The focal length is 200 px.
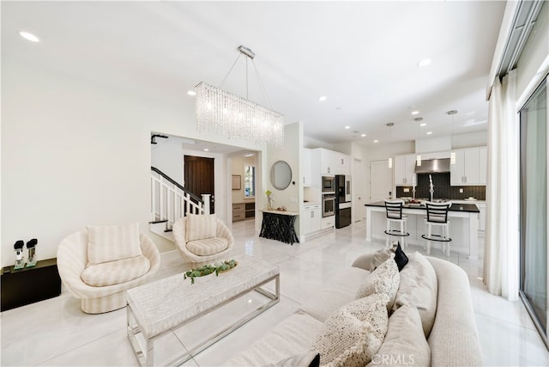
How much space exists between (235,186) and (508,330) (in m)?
6.93

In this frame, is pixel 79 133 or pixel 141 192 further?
pixel 141 192

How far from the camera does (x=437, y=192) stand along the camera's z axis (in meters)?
6.59

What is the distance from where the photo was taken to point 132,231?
2740mm

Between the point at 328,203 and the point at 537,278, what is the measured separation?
407 cm

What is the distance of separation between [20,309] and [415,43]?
5139 millimetres

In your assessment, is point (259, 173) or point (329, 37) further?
point (259, 173)

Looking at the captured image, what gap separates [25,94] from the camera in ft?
8.24

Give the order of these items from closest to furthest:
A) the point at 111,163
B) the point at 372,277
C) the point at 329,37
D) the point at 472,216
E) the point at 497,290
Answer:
the point at 372,277 → the point at 329,37 → the point at 497,290 → the point at 111,163 → the point at 472,216

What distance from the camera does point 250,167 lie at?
8.45 meters

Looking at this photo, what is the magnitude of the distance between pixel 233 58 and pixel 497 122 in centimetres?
328

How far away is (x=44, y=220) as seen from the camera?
8.63 feet

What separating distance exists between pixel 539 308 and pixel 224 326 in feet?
10.2

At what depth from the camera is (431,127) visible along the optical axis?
5438 millimetres

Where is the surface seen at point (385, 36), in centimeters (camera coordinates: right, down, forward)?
(113, -150, 209)

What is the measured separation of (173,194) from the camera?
4156 mm

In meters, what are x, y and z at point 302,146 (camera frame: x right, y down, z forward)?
(0.68, -0.90, 5.01)

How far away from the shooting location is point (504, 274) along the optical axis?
2.43m

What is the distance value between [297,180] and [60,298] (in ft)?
14.0

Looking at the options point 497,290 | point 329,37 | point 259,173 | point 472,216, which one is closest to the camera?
point 329,37

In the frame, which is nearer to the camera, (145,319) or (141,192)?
(145,319)

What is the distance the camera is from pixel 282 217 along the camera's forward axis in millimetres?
4945

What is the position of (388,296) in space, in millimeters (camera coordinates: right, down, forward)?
(641, 639, 1156)
